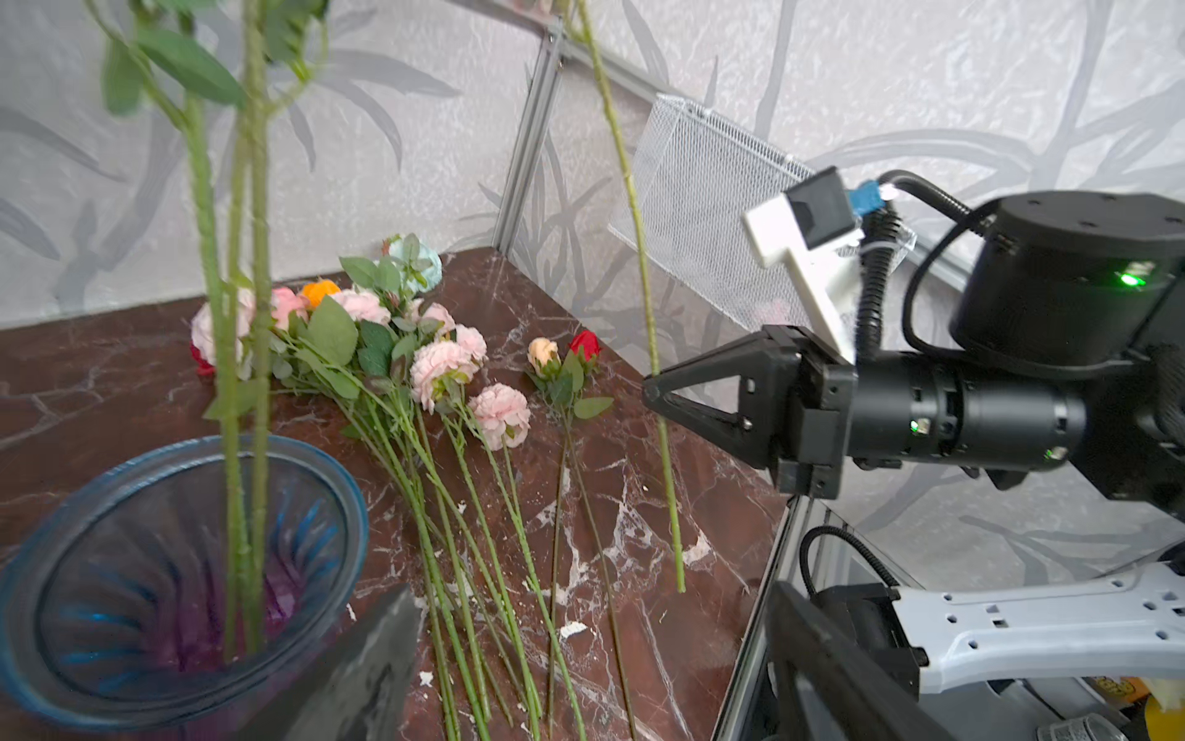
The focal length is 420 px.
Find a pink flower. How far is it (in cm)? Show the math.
Position in the image: (500, 405)
Endpoints: (490, 386), (517, 445)
Apparent size = √((517 − 490)² + (445 − 386)²) = 65 px
Physical size ≈ 7.9 cm
Distance = focal length × physical size / apparent size = 420 × 7.9 / 65 = 51.0 cm
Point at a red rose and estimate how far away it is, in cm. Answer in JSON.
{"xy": [586, 346], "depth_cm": 66.4}
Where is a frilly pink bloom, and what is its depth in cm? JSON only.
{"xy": [360, 302], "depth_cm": 45.6}
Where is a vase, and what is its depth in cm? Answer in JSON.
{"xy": [113, 585], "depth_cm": 15.2}
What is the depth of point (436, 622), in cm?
35.4
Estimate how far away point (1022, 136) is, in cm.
44.6
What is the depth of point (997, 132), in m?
0.455
